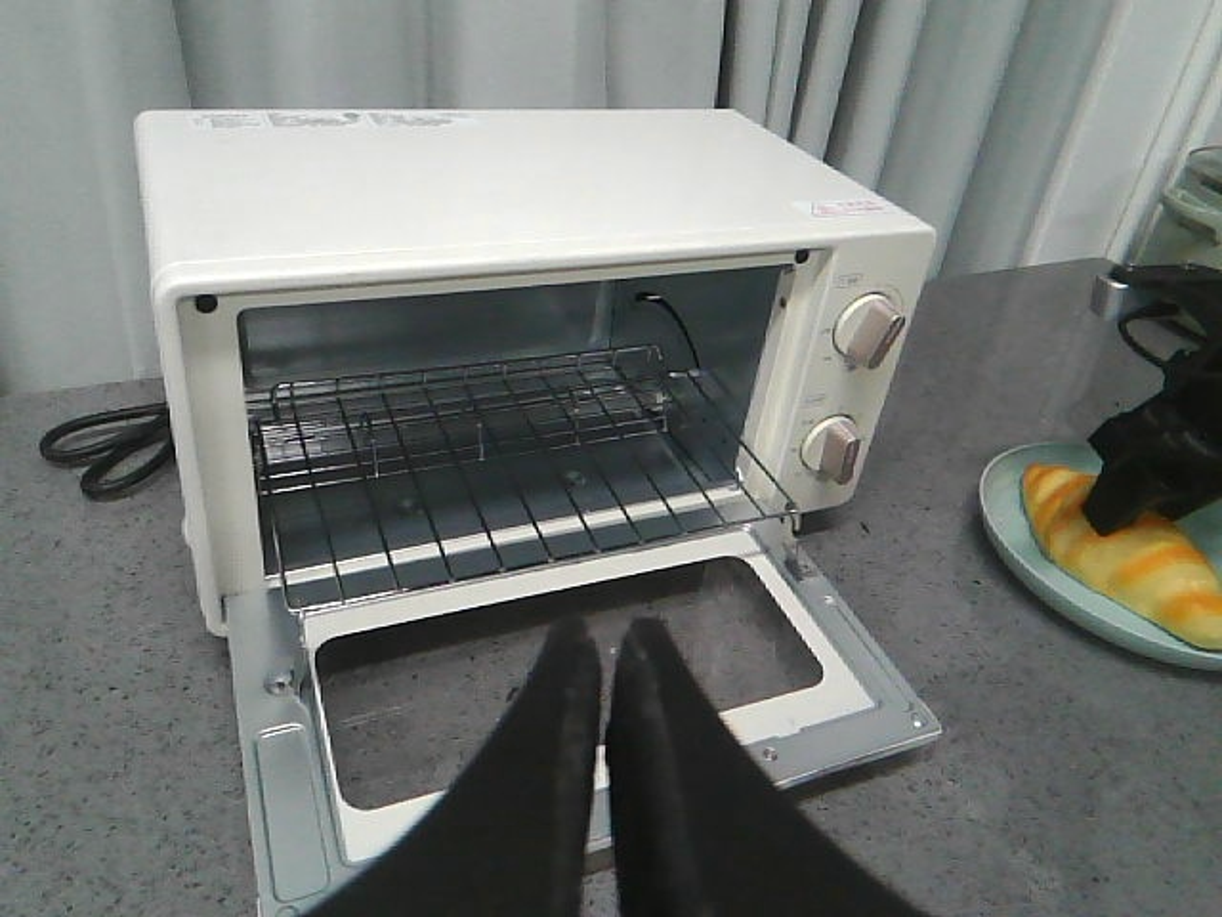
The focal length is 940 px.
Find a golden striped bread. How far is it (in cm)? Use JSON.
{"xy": [1148, 564], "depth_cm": 53.6}
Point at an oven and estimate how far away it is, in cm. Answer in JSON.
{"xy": [510, 371], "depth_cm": 59.5}
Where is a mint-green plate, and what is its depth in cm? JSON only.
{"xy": [1079, 602], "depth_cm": 54.6}
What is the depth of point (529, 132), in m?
0.521
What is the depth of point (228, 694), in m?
0.431
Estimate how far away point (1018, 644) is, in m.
0.519
